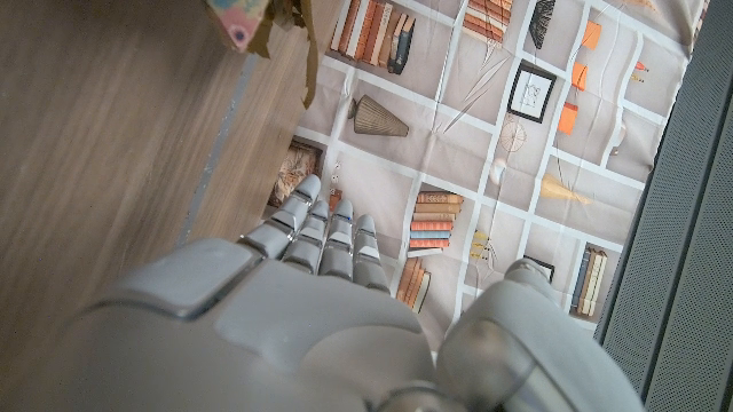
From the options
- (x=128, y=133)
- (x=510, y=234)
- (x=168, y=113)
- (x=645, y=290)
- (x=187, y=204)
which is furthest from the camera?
(x=645, y=290)

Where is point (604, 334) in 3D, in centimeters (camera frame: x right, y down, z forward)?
(113.3, 53.7, 123.8)

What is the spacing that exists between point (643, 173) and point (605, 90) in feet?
0.730

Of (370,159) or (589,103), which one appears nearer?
(370,159)

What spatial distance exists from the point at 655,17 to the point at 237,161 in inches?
39.64

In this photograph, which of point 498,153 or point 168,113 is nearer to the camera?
point 168,113

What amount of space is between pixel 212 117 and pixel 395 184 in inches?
15.36

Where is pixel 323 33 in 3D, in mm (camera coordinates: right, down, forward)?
(-88, -310, 470)

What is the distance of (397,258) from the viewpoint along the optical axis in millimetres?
561

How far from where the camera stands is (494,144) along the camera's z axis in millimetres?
593

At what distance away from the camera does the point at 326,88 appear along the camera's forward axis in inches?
20.90

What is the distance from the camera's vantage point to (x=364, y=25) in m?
0.538

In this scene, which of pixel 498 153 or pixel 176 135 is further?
pixel 498 153

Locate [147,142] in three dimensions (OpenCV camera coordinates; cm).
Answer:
(-14.8, -4.5, 16.9)

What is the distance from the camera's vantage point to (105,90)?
0.132 meters

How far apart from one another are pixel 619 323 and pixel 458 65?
55.09 inches

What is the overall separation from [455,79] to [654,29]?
21.31 inches

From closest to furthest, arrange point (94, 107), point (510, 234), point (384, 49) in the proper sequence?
point (94, 107) → point (384, 49) → point (510, 234)

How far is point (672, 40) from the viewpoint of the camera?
64.4cm

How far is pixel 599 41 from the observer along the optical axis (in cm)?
61.7

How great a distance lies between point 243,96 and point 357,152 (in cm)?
29.8

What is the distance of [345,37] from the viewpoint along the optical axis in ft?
1.748

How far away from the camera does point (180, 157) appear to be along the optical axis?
0.679 feet
